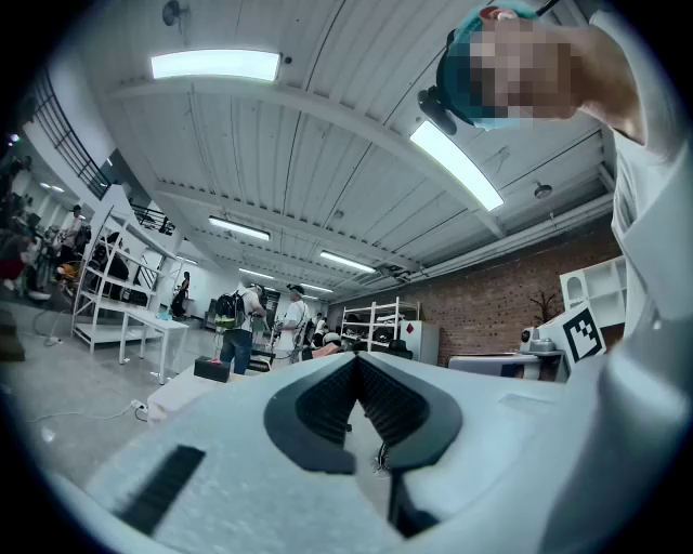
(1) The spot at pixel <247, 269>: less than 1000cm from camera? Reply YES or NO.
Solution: YES
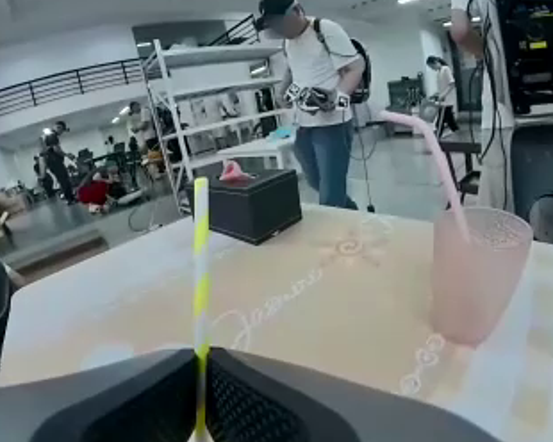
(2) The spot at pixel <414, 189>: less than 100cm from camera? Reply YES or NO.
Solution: NO
